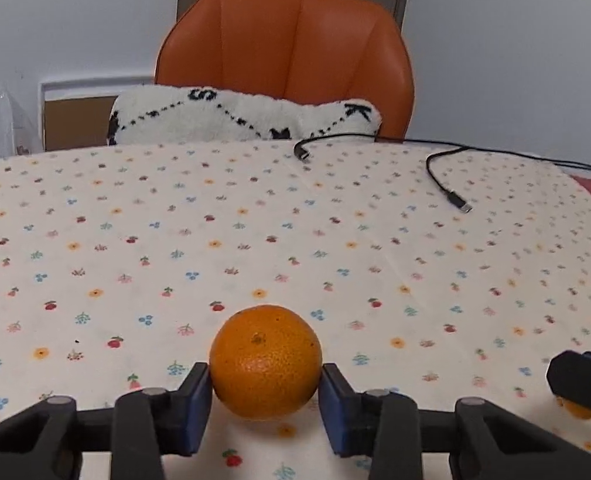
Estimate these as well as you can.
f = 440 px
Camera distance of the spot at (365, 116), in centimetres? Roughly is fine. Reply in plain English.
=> Estimated at 74 centimeters.
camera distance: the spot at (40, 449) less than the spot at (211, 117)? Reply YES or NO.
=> YES
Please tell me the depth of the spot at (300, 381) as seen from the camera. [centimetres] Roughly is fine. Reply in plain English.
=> I'd say 14 centimeters.
